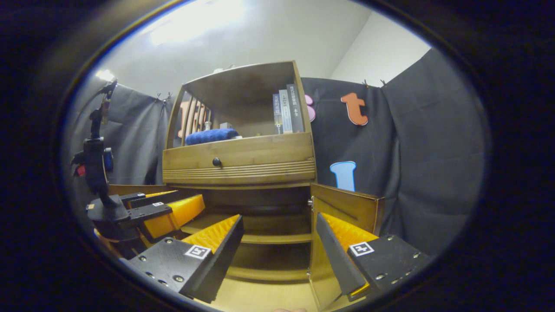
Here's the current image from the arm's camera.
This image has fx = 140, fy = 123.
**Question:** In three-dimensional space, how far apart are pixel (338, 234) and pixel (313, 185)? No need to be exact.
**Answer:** ~23 cm

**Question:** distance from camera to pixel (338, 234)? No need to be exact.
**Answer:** ~10 cm

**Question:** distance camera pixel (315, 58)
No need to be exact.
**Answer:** ~156 cm

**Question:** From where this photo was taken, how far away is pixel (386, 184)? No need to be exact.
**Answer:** ~66 cm

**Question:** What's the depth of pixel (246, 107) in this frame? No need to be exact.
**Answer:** ~75 cm

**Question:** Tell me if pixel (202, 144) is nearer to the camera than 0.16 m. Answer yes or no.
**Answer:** No

